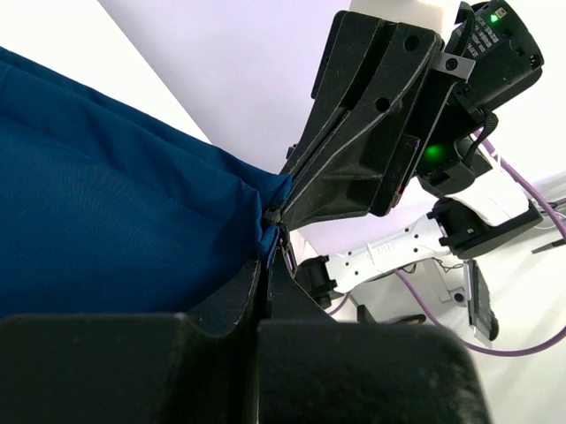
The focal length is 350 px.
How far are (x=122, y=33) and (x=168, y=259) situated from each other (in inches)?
27.18

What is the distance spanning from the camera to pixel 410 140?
18.9 cm

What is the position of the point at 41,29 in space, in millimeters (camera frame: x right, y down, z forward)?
(-350, -269, 498)

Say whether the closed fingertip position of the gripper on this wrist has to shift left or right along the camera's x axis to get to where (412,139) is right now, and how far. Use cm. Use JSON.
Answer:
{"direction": "right", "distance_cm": 7.8}

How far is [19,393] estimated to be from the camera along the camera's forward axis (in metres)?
0.029

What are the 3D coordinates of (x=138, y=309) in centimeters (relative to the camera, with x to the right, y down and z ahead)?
(-5.8, 3.9, 14.0)

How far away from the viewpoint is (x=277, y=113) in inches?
29.52

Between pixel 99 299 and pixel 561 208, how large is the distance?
937 millimetres

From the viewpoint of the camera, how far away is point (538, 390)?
109.1 centimetres

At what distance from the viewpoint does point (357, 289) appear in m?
1.120

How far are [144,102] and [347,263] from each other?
466 millimetres

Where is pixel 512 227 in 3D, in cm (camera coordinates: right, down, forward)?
(30.9, 1.8, 45.9)

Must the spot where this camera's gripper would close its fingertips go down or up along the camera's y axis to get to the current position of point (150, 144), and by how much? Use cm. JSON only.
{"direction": "up", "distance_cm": 5.1}

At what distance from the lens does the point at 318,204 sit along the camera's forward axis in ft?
0.603

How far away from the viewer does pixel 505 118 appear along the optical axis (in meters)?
0.720

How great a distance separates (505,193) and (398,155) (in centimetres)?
31.1

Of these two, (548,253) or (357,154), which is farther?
(548,253)

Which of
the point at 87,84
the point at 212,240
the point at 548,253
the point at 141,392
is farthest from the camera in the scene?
the point at 548,253

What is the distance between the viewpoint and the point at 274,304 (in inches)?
3.44

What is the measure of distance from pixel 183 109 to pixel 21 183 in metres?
0.614

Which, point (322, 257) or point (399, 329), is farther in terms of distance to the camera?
point (322, 257)

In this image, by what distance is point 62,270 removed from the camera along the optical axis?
0.145 metres

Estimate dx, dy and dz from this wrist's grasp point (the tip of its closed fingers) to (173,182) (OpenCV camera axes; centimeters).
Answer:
(-4.5, -3.3, 1.3)

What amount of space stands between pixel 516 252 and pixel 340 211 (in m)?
1.025

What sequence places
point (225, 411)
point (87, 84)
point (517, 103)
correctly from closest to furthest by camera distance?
point (225, 411) < point (87, 84) < point (517, 103)

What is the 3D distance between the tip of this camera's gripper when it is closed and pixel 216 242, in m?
0.027
